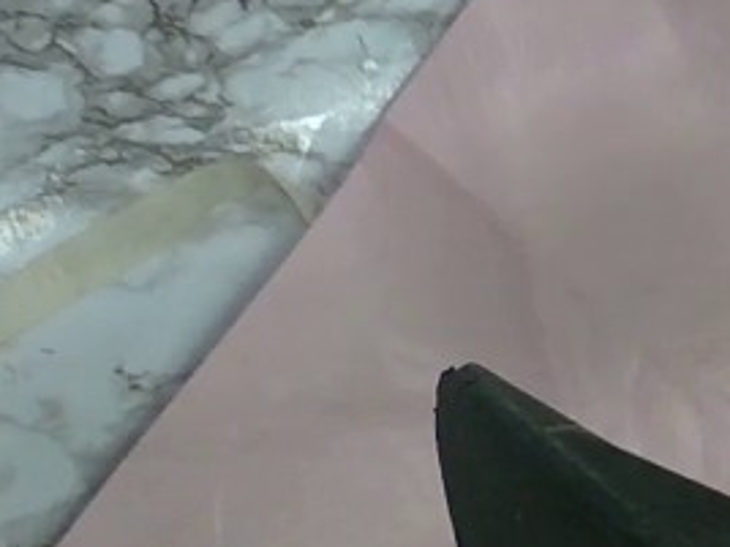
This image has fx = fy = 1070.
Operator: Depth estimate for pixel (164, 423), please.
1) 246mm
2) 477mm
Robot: 2
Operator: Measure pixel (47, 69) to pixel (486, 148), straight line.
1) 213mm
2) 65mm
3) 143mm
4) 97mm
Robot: 1
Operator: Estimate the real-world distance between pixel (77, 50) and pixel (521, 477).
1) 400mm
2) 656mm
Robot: 1
